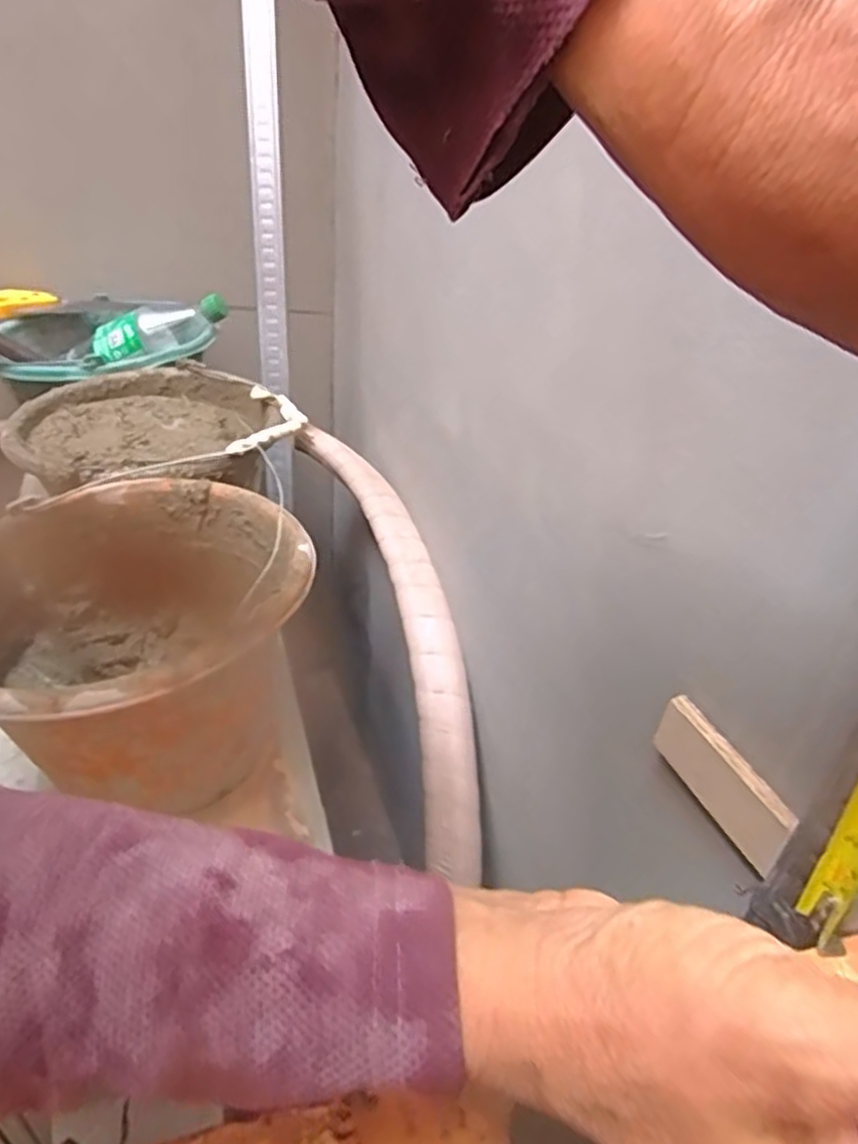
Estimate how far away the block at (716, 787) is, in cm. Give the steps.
Edges: (663, 710), (781, 852)
Actual size: about 9.8 cm
Size in the image = sqrt((781 - 663)^2 + (852 - 710)^2) = 185 px
Focal length: about 730 px
Distance from the camera = focal length * actual size / size in the image = 730 * 9.8 / 185 = 38.7 cm
